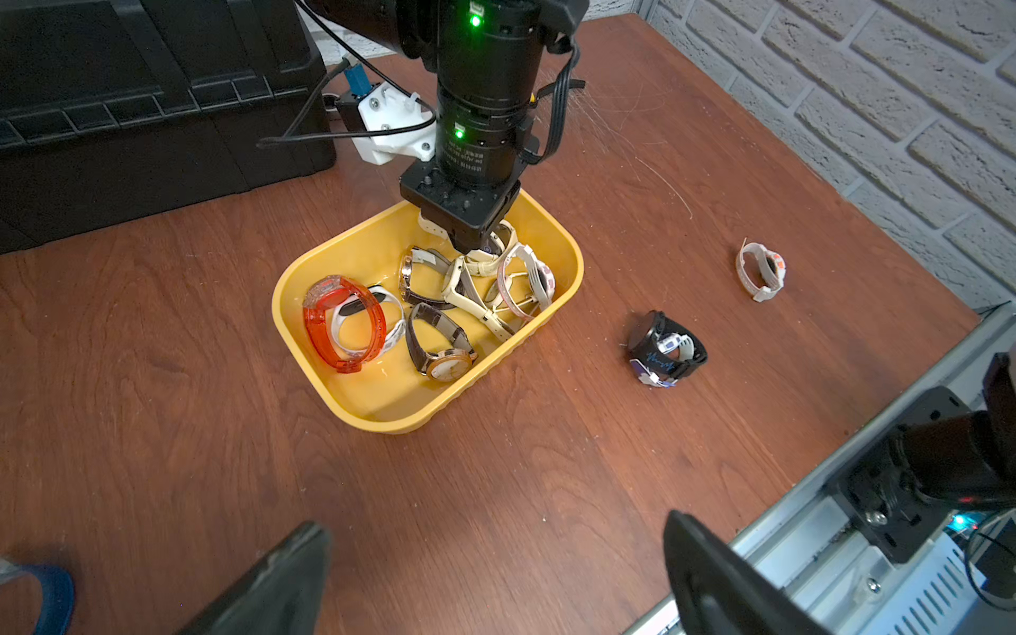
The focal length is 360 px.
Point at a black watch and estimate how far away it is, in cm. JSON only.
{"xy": [668, 355], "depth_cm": 32.6}
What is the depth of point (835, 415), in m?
0.355
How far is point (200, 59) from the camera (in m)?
0.286
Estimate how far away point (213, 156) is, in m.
0.344
